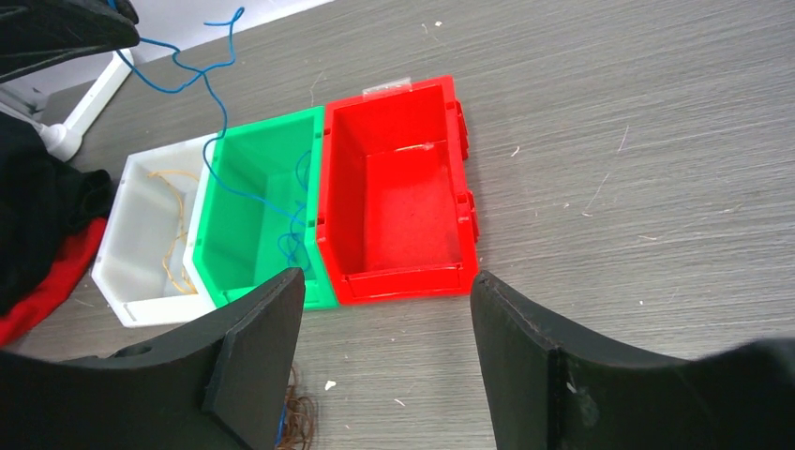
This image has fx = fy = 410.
How far left/right must the TCP travel to sit in line with the white bin at 144,299?
Answer:
26.0 cm left
if the hand moves 10 cm straight ahead, does it still fall short of the white bin at 144,299
Answer:
Yes
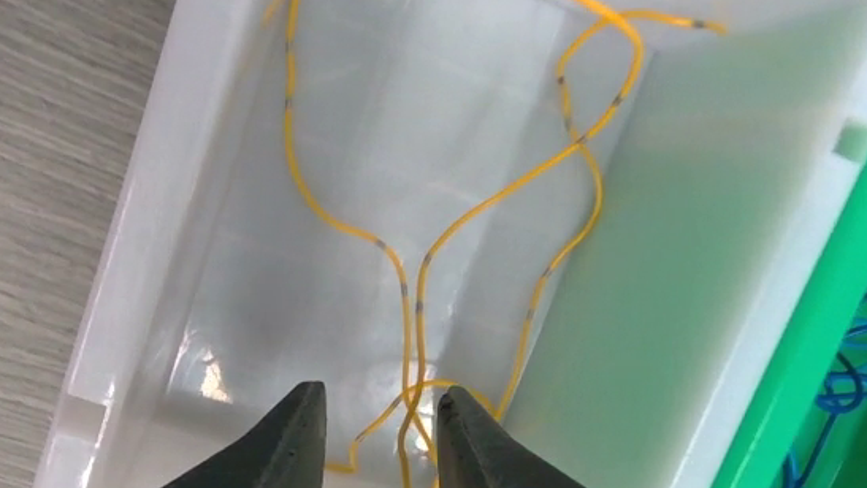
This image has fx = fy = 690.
How far left/right must the TCP travel to sit in line with the white bin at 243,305?
Answer:
3.8 cm left
if the hand moves 2.4 cm straight ahead, does it still fall short of the white bin
Answer:
Yes
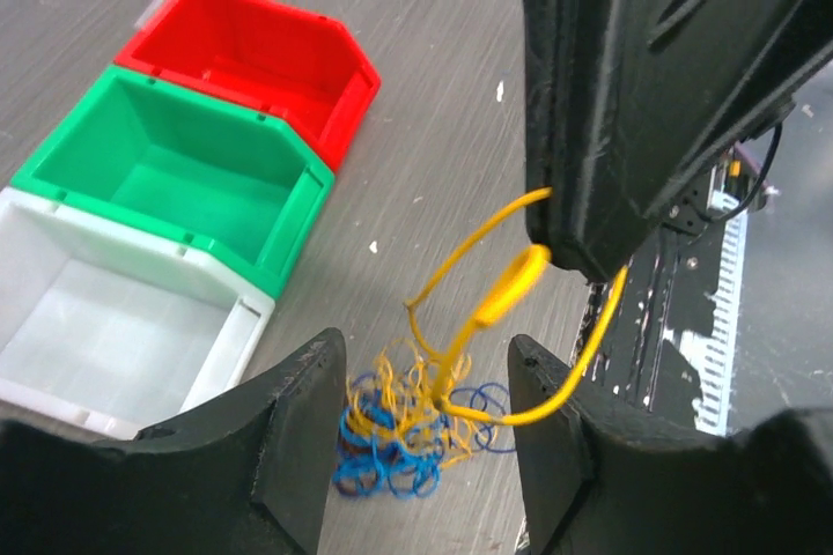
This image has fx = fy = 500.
How far left/right must the TCP travel to sit in line with the white bin at 103,324?
Answer:
24.4 cm left
if the hand moves 7.2 cm straight ahead, does it still fall short of the white bin at 103,324
Answer:
Yes
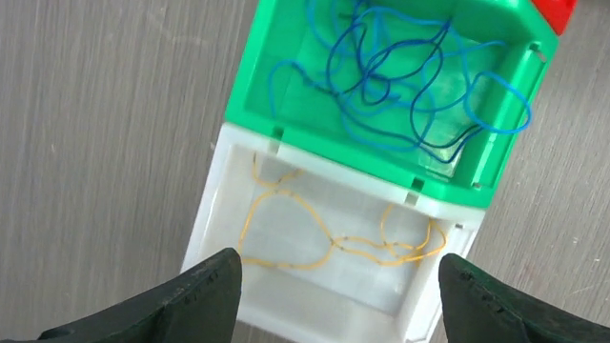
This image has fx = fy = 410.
How far left/right must the TCP travel to sit in line with the white bin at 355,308?
Answer:
1.1 cm right
if the hand moves 11 cm straight ahead, does it still fall short of the white bin
Answer:
No
